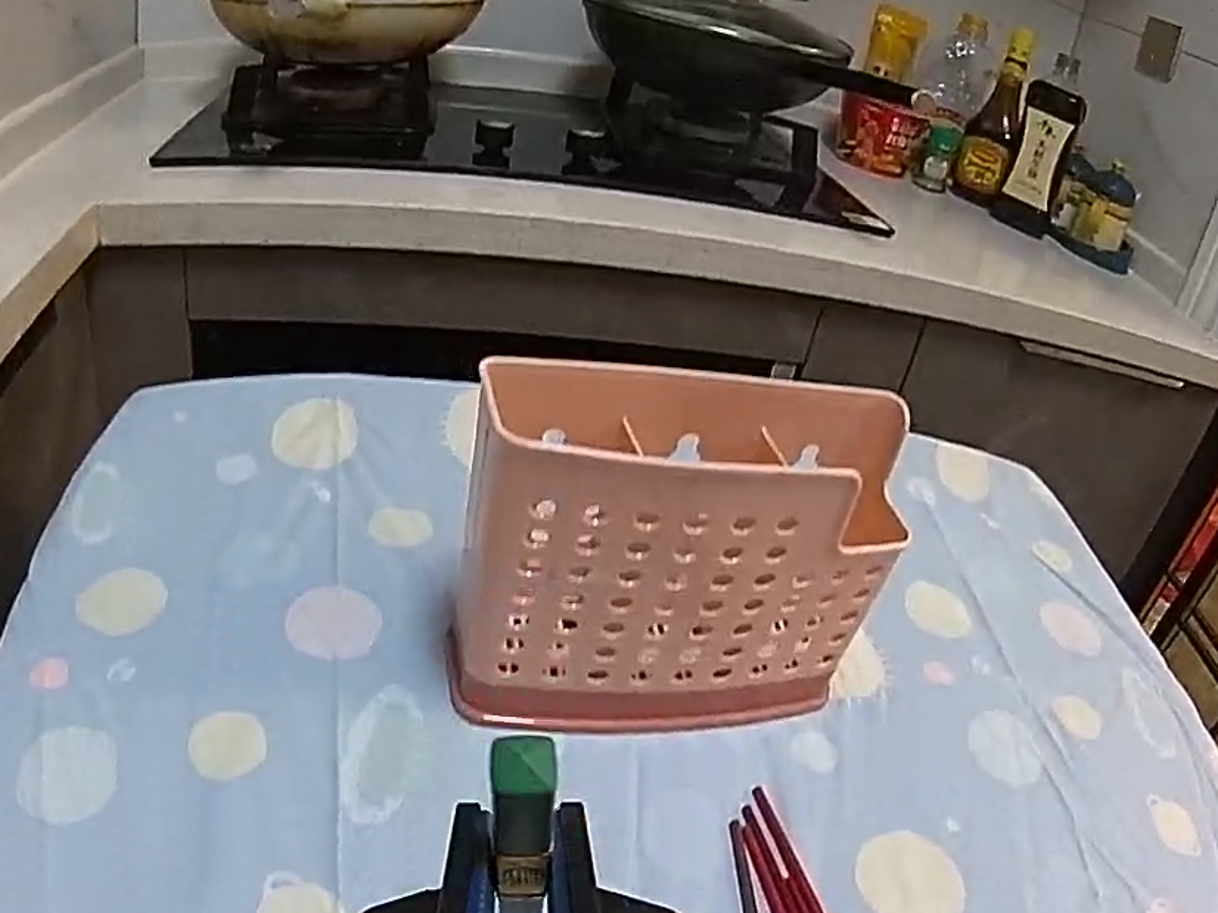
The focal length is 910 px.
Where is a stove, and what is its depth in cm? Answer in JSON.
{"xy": [282, 117], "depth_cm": 85.2}
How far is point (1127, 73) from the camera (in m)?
0.991
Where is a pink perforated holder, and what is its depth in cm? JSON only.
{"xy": [634, 589], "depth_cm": 34.7}
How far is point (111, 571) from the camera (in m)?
0.428
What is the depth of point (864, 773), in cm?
40.0
